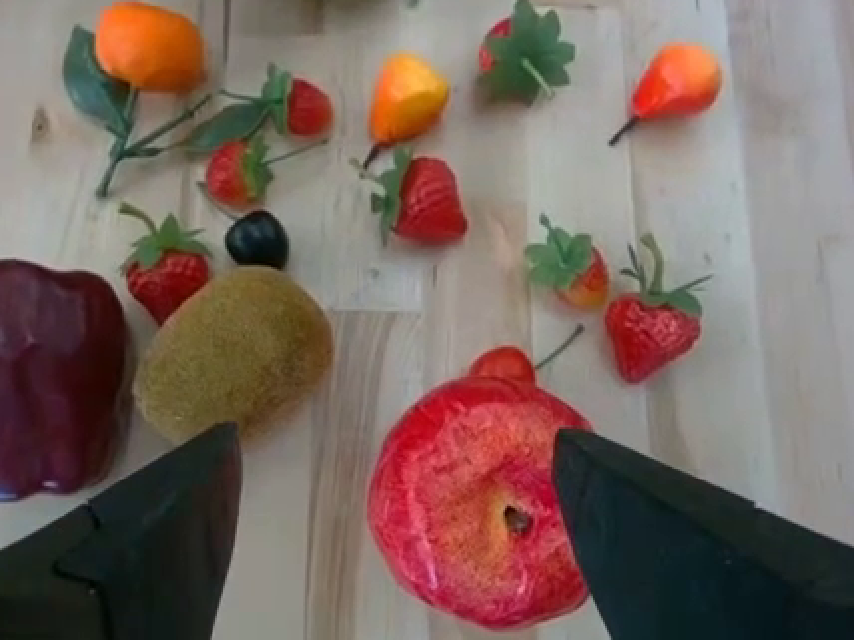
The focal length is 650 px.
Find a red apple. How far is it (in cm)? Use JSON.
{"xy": [473, 503], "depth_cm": 18.3}
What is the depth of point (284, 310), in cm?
21.8
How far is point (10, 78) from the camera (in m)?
0.294
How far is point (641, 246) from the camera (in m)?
0.262
